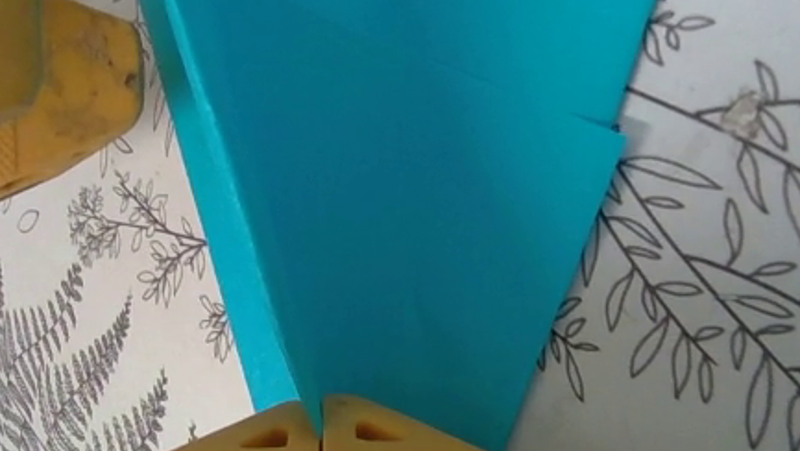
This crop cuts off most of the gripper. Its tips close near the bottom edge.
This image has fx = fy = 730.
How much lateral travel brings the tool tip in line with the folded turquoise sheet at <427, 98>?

right 1.2 centimeters

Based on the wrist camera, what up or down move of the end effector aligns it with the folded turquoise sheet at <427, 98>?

up 4.2 centimeters

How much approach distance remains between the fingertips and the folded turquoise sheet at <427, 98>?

roughly 1.1 centimeters

